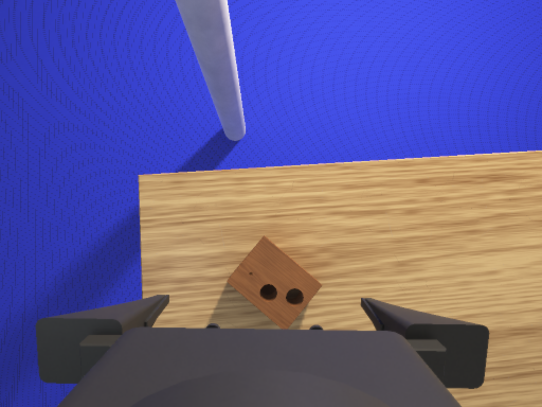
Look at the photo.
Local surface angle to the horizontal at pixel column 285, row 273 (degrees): 0
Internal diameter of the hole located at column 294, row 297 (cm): 2.3
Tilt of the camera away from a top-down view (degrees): 5
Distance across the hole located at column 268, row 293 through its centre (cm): 2.3
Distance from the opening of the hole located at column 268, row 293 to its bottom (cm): 3.9
